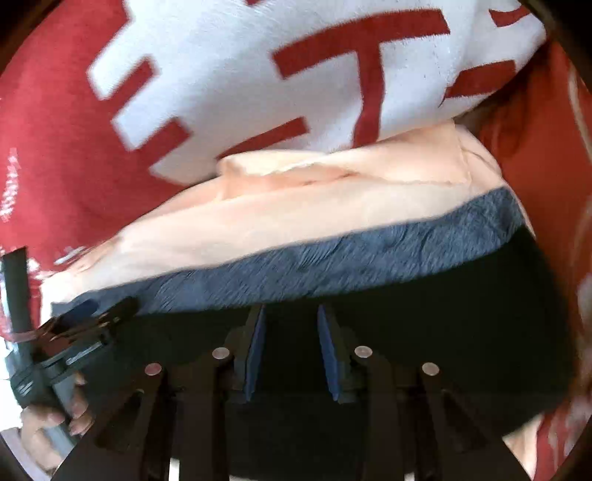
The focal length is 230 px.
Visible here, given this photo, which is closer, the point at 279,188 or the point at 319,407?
the point at 319,407

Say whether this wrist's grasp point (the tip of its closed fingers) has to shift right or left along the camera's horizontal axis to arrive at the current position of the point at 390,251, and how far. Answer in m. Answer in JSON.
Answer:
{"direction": "right", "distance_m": 0.058}

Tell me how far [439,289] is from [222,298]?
14.2 centimetres

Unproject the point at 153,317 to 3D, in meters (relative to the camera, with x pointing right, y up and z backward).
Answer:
(-0.118, -0.057, -0.160)

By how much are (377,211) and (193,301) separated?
14.4cm

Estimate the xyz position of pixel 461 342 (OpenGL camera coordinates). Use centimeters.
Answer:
(9.8, -5.5, -10.0)

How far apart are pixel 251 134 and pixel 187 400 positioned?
140 millimetres

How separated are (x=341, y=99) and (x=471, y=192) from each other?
4.26 inches

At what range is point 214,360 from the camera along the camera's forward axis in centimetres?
7.6

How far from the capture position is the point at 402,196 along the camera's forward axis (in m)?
0.13

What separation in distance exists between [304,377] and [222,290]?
3.19 inches

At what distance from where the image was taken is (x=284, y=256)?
15.0 centimetres

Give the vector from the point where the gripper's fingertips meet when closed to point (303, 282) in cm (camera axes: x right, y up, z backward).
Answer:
(0.5, 1.6, -1.2)

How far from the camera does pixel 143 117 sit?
0.326 feet

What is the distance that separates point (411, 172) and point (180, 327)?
19.8 cm

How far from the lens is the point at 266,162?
0.14 metres

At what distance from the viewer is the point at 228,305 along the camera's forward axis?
5.88 inches

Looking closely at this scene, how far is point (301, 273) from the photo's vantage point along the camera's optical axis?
0.470ft

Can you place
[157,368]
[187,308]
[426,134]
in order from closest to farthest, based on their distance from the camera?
[157,368] → [426,134] → [187,308]

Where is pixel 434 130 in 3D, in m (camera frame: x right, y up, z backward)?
(0.099, 0.084, -0.124)

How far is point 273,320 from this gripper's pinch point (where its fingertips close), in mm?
18

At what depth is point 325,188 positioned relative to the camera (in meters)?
0.14

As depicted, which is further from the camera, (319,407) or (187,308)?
(187,308)

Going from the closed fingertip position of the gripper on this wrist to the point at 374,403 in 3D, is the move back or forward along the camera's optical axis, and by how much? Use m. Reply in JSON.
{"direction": "back", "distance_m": 0.073}

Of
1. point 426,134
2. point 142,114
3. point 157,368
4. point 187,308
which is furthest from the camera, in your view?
point 187,308

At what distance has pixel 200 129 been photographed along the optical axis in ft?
0.39

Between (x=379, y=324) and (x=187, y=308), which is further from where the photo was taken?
(x=187, y=308)
